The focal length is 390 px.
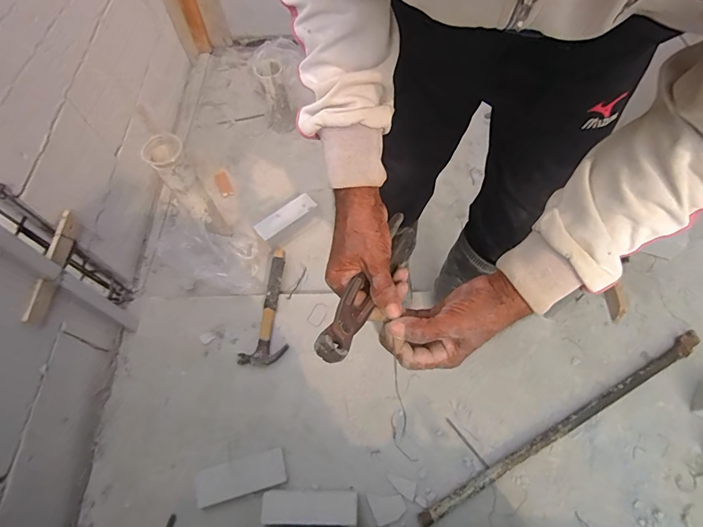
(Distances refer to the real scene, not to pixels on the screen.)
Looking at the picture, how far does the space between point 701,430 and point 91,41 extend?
1833 mm

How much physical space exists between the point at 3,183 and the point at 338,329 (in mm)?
813

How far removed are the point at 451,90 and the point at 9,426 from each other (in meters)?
0.983

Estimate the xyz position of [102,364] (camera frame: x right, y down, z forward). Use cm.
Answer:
(-63.6, 25.8, 101.1)

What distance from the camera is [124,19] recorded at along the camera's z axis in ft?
3.968

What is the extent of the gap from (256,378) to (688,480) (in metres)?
1.053

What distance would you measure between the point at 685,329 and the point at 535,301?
0.984m

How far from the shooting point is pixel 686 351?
0.984 meters

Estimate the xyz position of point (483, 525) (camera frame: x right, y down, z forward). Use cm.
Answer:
(29.7, 58.6, 85.0)

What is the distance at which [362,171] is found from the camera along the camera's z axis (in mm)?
367

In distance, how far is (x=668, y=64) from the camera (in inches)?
12.74

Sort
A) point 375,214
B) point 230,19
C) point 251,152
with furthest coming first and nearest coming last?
1. point 230,19
2. point 251,152
3. point 375,214

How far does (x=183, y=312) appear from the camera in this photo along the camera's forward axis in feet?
3.721

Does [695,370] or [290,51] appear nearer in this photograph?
[695,370]

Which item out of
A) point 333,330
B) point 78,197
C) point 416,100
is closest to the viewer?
point 333,330

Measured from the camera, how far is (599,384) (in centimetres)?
96.2

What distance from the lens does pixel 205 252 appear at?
1.206 meters

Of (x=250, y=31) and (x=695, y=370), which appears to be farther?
(x=250, y=31)

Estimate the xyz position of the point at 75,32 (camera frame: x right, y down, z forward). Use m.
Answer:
(-0.688, -0.578, 1.010)

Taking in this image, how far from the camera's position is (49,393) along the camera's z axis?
0.840m

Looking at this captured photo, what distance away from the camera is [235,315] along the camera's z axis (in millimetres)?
1113

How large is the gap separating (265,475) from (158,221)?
2.803 feet

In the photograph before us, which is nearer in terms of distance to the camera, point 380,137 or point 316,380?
point 380,137
